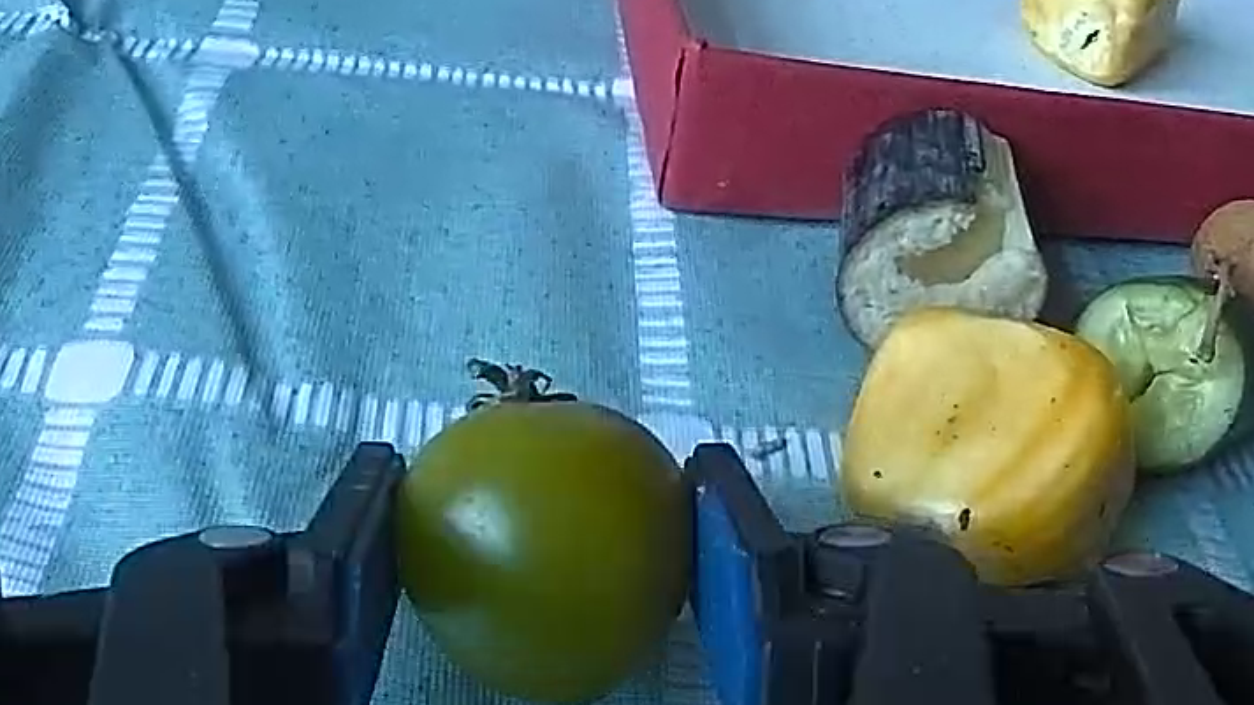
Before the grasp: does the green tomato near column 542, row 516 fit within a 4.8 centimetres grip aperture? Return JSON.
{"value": true}
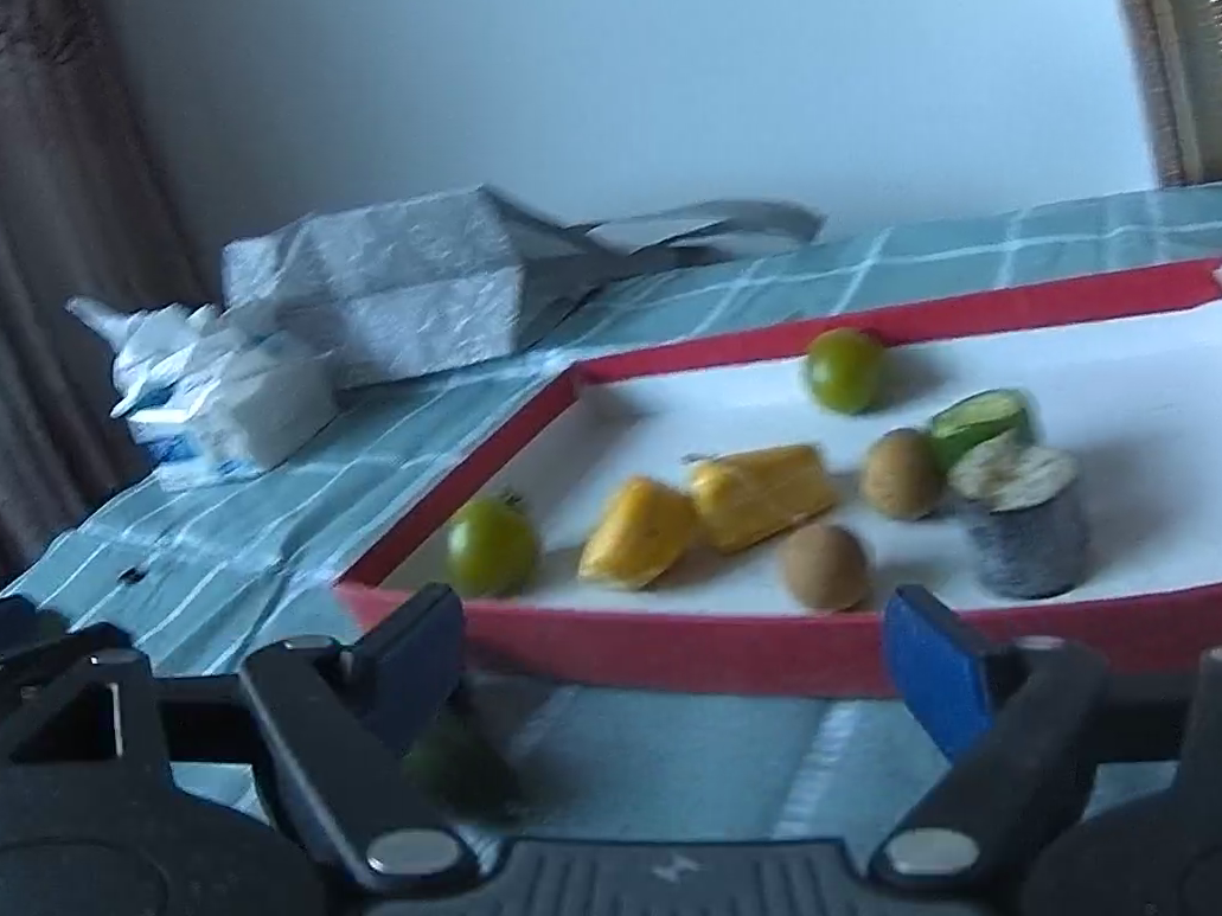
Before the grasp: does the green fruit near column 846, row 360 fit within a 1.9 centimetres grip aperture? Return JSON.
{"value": false}
